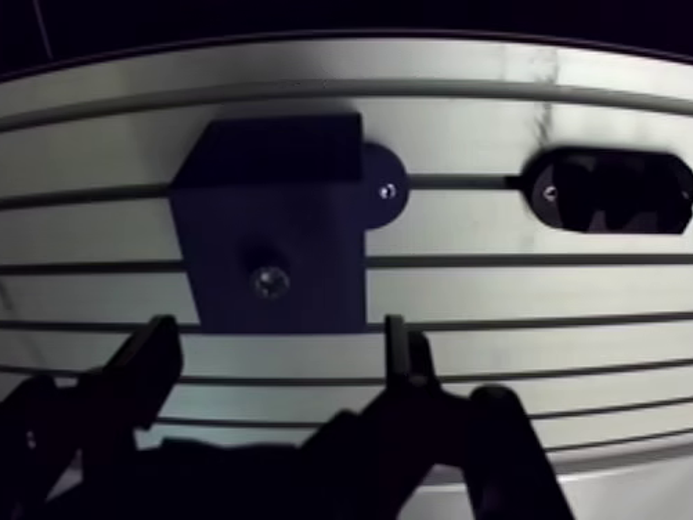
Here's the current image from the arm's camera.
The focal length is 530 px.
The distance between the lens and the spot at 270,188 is 8 inches.
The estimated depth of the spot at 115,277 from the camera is 12 inches.
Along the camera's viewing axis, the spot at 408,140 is 10 inches out.
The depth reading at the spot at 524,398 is 14 inches.
